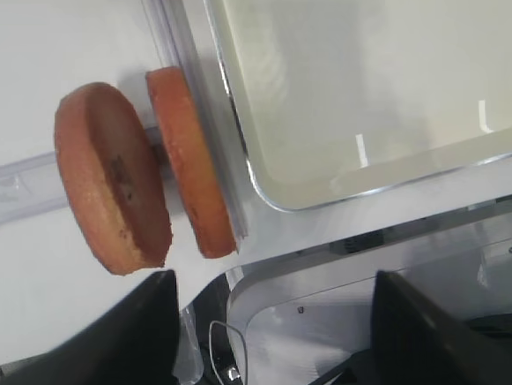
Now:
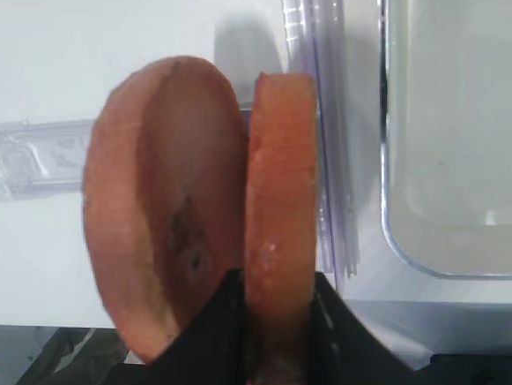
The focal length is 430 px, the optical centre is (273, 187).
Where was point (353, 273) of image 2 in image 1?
[246, 236]
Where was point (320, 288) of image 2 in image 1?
on the gripper
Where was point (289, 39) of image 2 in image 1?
hidden
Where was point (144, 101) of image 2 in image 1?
[84, 97]
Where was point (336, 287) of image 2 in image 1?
[237, 252]
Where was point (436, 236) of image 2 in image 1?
[291, 191]
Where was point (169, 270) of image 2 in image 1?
[115, 188]
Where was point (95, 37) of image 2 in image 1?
[28, 96]
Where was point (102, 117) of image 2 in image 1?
[59, 109]
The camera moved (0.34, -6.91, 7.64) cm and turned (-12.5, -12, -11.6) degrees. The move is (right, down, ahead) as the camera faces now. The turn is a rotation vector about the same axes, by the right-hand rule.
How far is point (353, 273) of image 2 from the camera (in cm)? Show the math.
Match in image 1: (246, 236)
Lens distortion: small
With the camera's turn undone = (246, 236) rotated by (12.5, 12, 11.6) degrees = (336, 145)
Shift in y = 145 − 273 = -128 px
Pixels from centre = 145 − 187 = -42 px
Depth = (focal length × move down − pixels from centre × move ahead) ÷ shift = (430 × (-6.91) − (-42) × 7.64) ÷ (-128) = (-2971.3 − (-320.88)) ÷ (-128) = -2650.42 ÷ (-128) = 20.7 cm
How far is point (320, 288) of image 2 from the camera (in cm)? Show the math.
Match in image 1: it moves with the camera, so can't triangulate
Estimated depth ≈ 10.3 cm
